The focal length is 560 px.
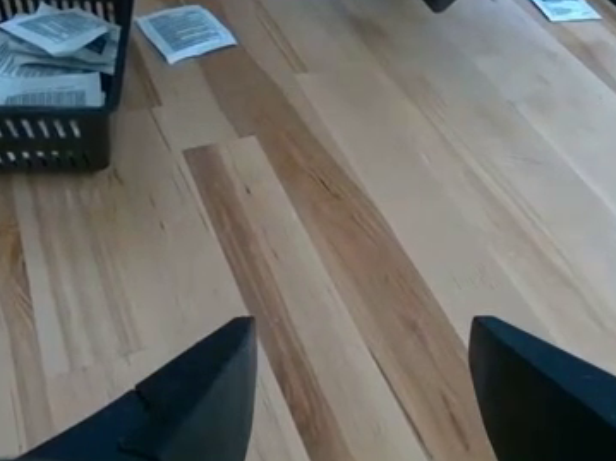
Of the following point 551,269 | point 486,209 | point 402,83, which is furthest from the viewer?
point 402,83

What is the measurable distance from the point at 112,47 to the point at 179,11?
8.0cm

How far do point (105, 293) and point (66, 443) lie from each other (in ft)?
0.672

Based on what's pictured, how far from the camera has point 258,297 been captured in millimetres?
262

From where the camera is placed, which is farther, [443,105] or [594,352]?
[443,105]

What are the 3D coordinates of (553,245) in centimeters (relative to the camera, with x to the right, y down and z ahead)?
(13.5, 0.9, 30.1)

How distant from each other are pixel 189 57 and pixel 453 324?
0.242 m

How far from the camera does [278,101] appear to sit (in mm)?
352

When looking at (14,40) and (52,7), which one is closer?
(14,40)

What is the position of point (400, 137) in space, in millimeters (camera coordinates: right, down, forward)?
(58, -57, 344)

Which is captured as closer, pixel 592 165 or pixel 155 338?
pixel 155 338

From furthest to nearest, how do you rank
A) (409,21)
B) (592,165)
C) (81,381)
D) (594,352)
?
(409,21) > (592,165) > (594,352) > (81,381)

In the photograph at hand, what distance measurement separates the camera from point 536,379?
78mm

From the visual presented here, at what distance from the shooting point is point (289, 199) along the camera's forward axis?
302mm

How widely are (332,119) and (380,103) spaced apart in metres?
0.038

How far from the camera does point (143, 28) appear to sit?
0.382 metres

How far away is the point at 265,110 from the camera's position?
346 mm

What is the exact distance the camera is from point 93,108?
0.841 ft

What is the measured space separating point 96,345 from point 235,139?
143mm

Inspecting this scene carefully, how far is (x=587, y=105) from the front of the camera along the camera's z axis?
387mm

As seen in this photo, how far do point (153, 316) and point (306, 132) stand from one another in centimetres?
14.7

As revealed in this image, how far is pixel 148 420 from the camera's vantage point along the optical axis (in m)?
0.065

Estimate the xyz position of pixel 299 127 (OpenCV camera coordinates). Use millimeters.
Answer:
(-5, -62, 339)
